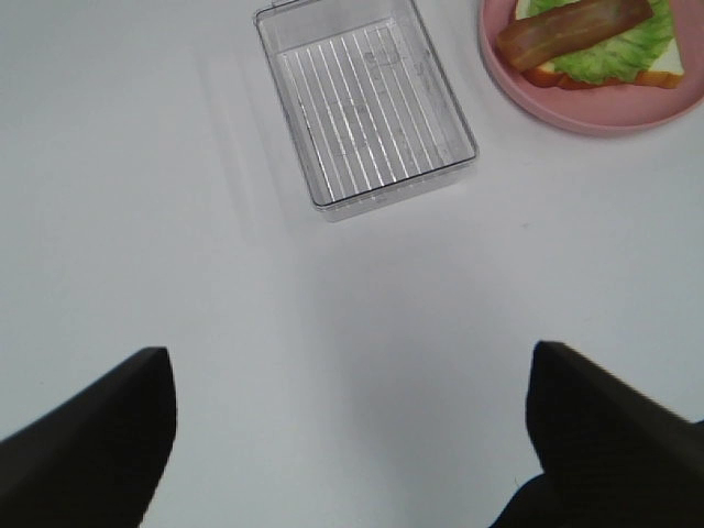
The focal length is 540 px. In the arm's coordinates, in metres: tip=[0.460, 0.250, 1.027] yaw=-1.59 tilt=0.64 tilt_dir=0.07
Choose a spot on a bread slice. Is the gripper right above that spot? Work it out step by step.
Bread slice: at (666, 72)
Where the gripper would land: (366, 390)
Gap right in the picture ≈ 0.241 m
Gap up in the picture ≈ 0.254 m
Picture right, in the arm's axes = (cos(yaw), sin(yaw)) = (cos(-1.59), sin(-1.59)) = (-0.019, -1.000)
Picture up, in the arm's axes = (-sin(yaw), cos(yaw)) = (1.000, -0.019)
Move = gap right × picture right + gap up × picture up = 0.241 × (-0.019, -1.000) + 0.254 × (1.000, -0.019) = (0.249, -0.246) m
New position = tip + move = (0.460, 0.250) + (0.249, -0.246) = (0.709, 0.004) m
Length of the move = √(0.249² + (-0.246)²) = 0.350 m
Lined up (within 0.02 m)? 0.350 ≥ 0.02, so no
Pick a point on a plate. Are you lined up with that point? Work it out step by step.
Plate: at (607, 110)
Where the gripper would land: (366, 390)
Gap right in the picture ≈ 0.200 m
Gap up in the picture ≈ 0.229 m
Picture right, in the arm's axes = (cos(yaw), sin(yaw)) = (cos(-1.59), sin(-1.59)) = (-0.019, -1.000)
Picture up, in the arm's axes = (-sin(yaw), cos(yaw)) = (1.000, -0.019)
Move = gap right × picture right + gap up × picture up = 0.200 × (-0.019, -1.000) + 0.229 × (1.000, -0.019) = (0.225, -0.204) m
New position = tip + move = (0.460, 0.250) + (0.225, -0.204) = (0.685, 0.046) m
Length of the move = √(0.225² + (-0.204)²) = 0.304 m
Lined up (within 0.02 m)? 0.304 ≥ 0.02, so no
